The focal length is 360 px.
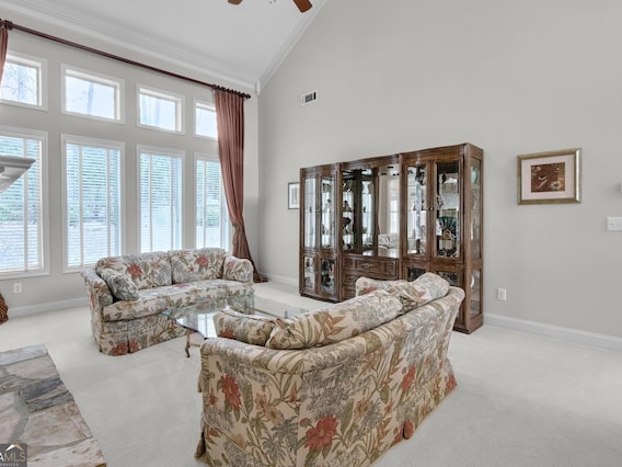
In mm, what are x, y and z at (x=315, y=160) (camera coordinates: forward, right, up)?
(6048, 81, 1236)

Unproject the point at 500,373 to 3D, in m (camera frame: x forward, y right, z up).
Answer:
(2.88, 1.53, -1.12)

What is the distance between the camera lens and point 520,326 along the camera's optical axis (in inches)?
154

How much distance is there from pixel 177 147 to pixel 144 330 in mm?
3426

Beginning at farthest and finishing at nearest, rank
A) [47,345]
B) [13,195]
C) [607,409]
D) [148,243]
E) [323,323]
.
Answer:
[148,243] → [13,195] → [47,345] → [607,409] → [323,323]

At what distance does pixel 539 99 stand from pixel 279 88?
4324mm

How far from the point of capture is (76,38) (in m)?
4.76

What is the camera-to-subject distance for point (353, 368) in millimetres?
1534

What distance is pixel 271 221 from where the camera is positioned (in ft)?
22.5

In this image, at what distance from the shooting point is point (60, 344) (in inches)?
136

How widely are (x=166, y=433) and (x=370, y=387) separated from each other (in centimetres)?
127

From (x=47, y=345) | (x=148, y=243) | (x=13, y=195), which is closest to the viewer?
(x=47, y=345)

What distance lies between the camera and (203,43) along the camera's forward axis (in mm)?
5761

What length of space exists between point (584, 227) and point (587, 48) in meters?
1.72

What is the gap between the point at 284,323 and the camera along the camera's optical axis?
150 centimetres

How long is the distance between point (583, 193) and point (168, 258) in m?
4.61

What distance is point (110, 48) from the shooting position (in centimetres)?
507

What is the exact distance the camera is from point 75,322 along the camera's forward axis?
164 inches

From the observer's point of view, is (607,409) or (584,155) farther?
(584,155)

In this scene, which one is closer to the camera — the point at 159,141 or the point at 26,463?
the point at 26,463

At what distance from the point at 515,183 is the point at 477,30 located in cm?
183

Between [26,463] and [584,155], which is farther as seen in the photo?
[584,155]

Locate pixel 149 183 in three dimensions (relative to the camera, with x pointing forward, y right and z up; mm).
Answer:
(5519, -2514, 775)
